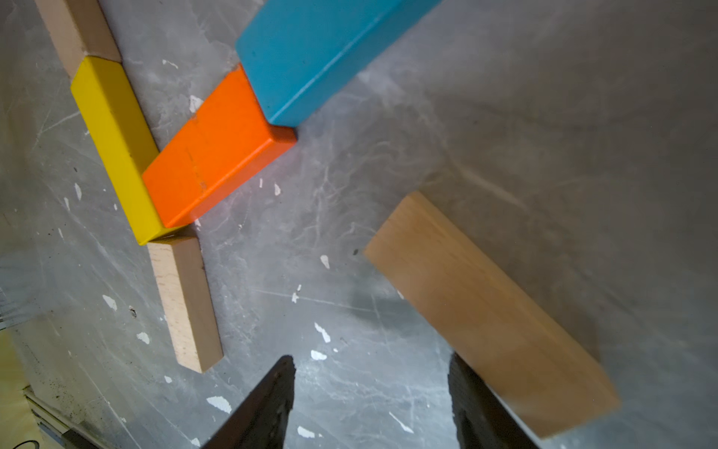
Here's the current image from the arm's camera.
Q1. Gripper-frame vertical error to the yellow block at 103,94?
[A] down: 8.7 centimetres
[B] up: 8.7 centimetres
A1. [B] up: 8.7 centimetres

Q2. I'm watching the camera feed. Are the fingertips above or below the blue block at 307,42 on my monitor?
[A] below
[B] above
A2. [A] below

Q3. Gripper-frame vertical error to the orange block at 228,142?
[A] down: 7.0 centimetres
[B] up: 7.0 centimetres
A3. [B] up: 7.0 centimetres

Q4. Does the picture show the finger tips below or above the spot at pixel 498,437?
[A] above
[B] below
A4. [A] above

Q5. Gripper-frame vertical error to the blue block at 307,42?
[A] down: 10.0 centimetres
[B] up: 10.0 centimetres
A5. [B] up: 10.0 centimetres

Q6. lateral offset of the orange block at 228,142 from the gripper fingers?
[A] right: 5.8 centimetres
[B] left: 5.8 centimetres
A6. [B] left: 5.8 centimetres

